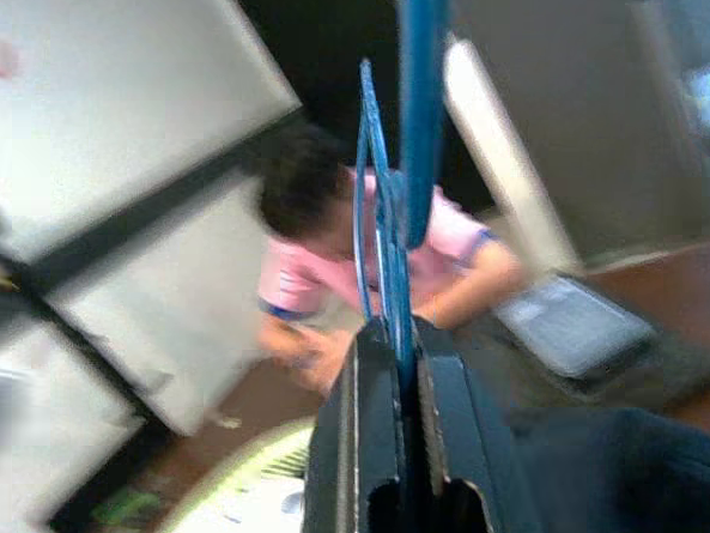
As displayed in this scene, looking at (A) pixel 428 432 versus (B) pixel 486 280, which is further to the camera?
(B) pixel 486 280

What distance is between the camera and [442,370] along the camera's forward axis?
80mm

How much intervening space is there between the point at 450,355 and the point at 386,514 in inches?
1.13

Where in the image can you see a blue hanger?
(422, 153)

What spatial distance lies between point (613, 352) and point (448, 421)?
1.388ft

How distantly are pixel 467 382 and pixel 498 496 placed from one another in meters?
0.019

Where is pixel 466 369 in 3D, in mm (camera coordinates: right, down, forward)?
(19, 18, 83)

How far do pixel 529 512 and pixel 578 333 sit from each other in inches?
17.93

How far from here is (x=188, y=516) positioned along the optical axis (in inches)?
20.78

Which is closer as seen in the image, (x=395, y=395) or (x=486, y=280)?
(x=395, y=395)

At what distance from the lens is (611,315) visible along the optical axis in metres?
0.469

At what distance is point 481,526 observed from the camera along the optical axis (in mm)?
61

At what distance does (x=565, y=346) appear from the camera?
46.8cm

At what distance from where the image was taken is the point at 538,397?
0.489 metres

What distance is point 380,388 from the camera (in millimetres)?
79

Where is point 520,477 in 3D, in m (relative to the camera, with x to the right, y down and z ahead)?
(0.023, 0.029, 0.067)

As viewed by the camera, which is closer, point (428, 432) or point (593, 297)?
point (428, 432)

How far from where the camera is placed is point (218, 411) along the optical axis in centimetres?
94.0
